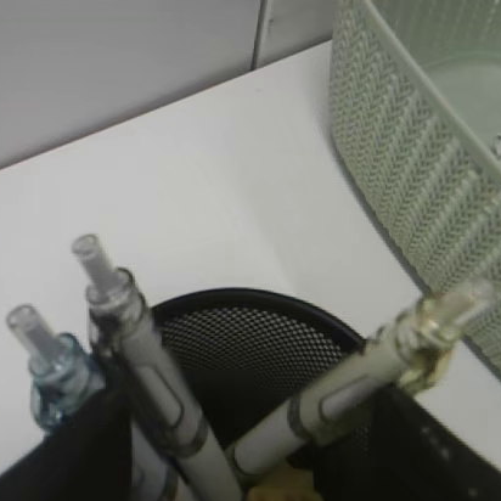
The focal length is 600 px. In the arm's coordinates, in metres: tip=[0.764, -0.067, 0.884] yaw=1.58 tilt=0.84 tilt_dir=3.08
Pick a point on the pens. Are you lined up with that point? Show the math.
Pens: at (168, 415)
Spot straight below the gripper: (232, 475)
Gap right in the picture ≈ -0.017 m
Gap up in the picture ≈ 0.010 m
Picture right, in the arm's axes = (cos(yaw), sin(yaw)) = (cos(1.58), sin(1.58)) = (-0.009, 1.000)
Picture up, in the arm's axes = (-sin(yaw), cos(yaw)) = (-1.000, -0.009)
Move = gap right * picture right + gap up * picture up = -0.017 * (-0.009, 1.000) + 0.010 * (-1.000, -0.009) = (-0.010, -0.017) m
Goal = tip + move = (0.764, -0.067) + (-0.010, -0.017) = (0.754, -0.084) m
Length of the move = sqrt((-0.010)^2 + (-0.017)^2) = 0.01972 m
Lined up (within 0.02 m)? 0.01972 < 0.02, so yes
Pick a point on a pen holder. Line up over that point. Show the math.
Pen holder: at (259, 353)
Spot straight below the gripper: (232, 475)
Gap right in the picture ≈ 0.006 m
Gap up in the picture ≈ 0.031 m
Picture right, in the arm's axes = (cos(yaw), sin(yaw)) = (cos(1.58), sin(1.58)) = (-0.009, 1.000)
Picture up, in the arm's axes = (-sin(yaw), cos(yaw)) = (-1.000, -0.009)
Move = gap right * picture right + gap up * picture up = 0.006 * (-0.009, 1.000) + 0.031 * (-1.000, -0.009) = (-0.031, 0.006) m
Goal = tip + move = (0.764, -0.067) + (-0.031, 0.006) = (0.733, -0.061) m
Length of the move = sqrt((-0.031)^2 + 0.006^2) = 0.032 m
Lined up before the move (within 0.02 m)? 0.032 >= 0.02, so no
